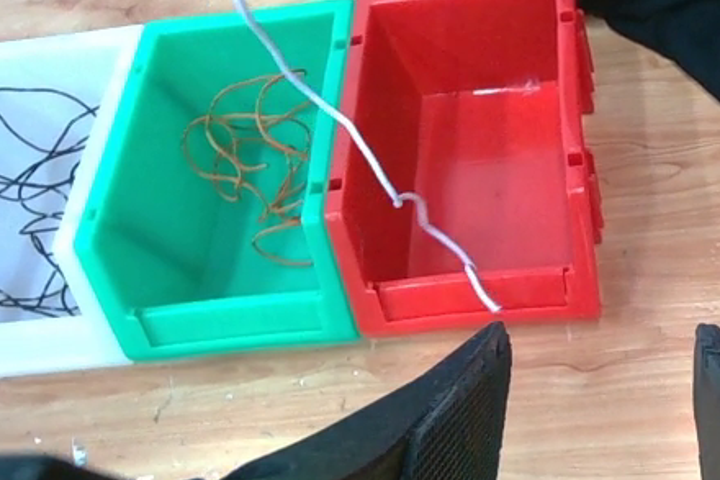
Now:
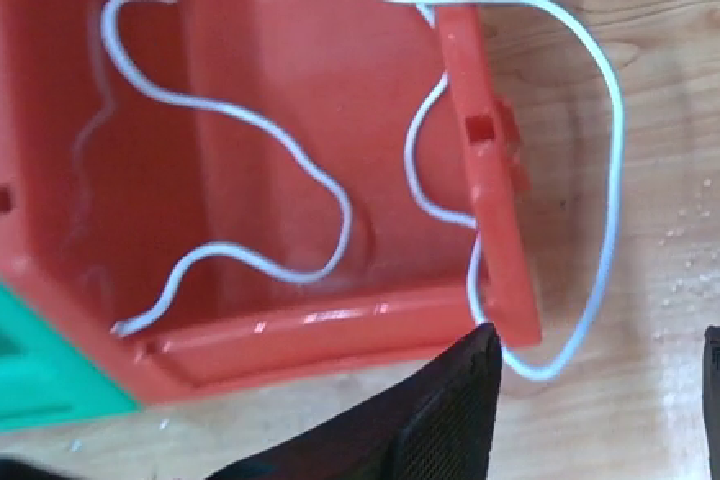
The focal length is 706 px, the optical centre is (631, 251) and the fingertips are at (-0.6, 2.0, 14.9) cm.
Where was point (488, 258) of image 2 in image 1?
[572, 240]
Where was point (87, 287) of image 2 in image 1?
[358, 235]
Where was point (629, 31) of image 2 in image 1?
[674, 158]
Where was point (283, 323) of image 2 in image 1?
[450, 280]
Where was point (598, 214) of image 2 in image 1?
[647, 260]
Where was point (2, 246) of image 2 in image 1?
[331, 205]
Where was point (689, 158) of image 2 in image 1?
[708, 229]
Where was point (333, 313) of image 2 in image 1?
[479, 276]
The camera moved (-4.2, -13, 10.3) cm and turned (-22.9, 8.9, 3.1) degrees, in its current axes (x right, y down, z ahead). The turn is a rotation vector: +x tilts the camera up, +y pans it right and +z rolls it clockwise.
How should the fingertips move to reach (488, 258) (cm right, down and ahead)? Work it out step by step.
Match in image 1: (572, 240)
Lens distortion: small
Corrected for the turn = (572, 240) rotated by (22.9, -8.9, -3.1) degrees = (438, -58)
Parallax in y = -58 - 258 = -316 px
Pixels from centre = -58 - 251 = -309 px
Depth = (focal length · move down - pixels from centre · move ahead) / parallax = (706 · (-13) - (-309) · 10.3) / (-316) = (-9178 - (-3182.7)) / (-316) = -5995.3 / (-316) = 19.0 cm
Right of the camera = (x - centre x) · depth / focal length = (488 - 631) · 19.0 / 706 = -3.8 cm
Down from the camera = (y - centre y) · depth / focal length = (258 - 251) · 19.0 / 706 = 0.2 cm
Offset = (right, down, depth) - fingertips = (-3.8, 0.2, 19.0) - (-0.6, 2.0, 14.9) = (-3.2, -1.8, 4.1) cm
Would the fingertips close on that exact spot? no
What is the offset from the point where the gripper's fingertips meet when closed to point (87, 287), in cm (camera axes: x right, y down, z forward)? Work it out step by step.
Match in image 1: (358, 235)
Lens distortion: small
Corrected for the turn = (358, 235) rotated by (22.9, -8.9, -3.1) degrees = (178, -59)
Parallax in y = -59 - 287 = -346 px
Pixels from centre = -59 - 251 = -310 px
Depth = (focal length · move down - pixels from centre · move ahead) / parallax = (706 · (-13) - (-310) · 10.3) / (-346) = (-9178 - (-3193)) / (-346) = -5985 / (-346) = 17.3 cm
Right of the camera ≈ -13.5 cm
Down from the camera ≈ 0.9 cm
Offset = (right, down, depth) - fingertips = (-13.5, 0.9, 17.3) - (-0.6, 2.0, 14.9) = (-12.9, -1.1, 2.4) cm
Would the fingertips close on that exact spot? no
